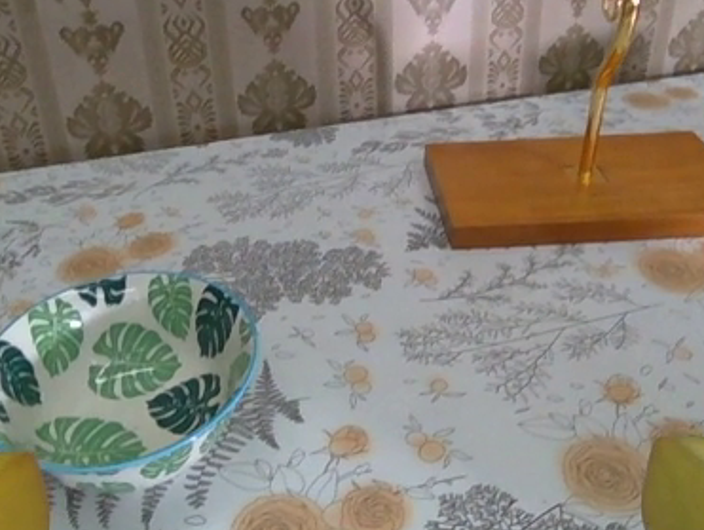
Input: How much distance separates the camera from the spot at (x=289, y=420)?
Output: approx. 36.5 centimeters
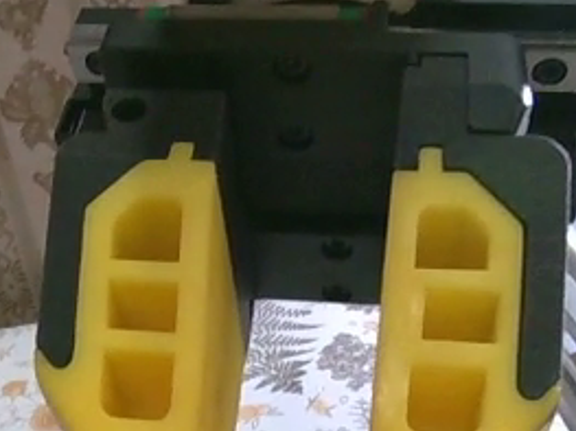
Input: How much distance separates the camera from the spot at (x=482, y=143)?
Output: approx. 13.4 centimeters
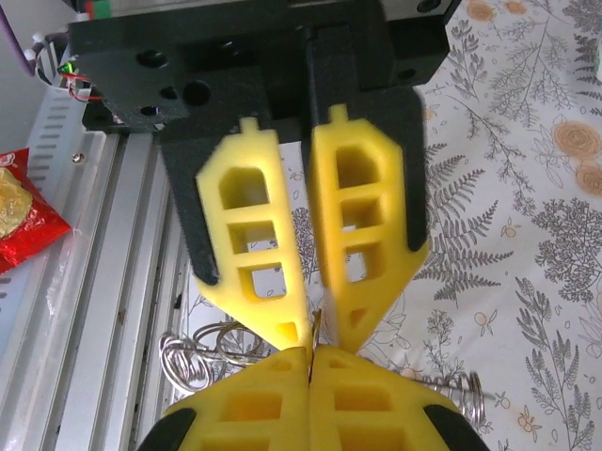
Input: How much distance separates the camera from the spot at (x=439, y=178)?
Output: approx. 29.7 centimeters
